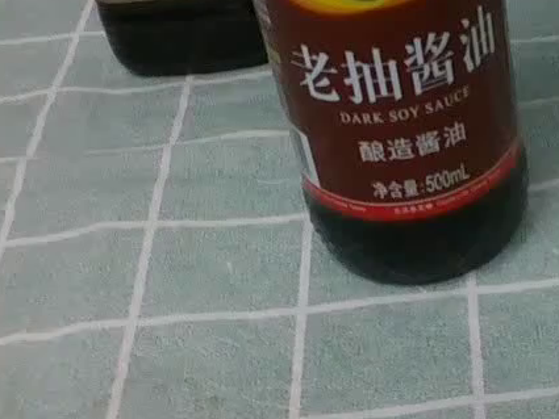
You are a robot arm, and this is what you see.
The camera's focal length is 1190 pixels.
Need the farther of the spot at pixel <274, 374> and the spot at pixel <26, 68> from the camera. the spot at pixel <26, 68>
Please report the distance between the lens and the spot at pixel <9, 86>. roughly 45.3 centimetres
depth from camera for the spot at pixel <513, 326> roughly 30.8 centimetres
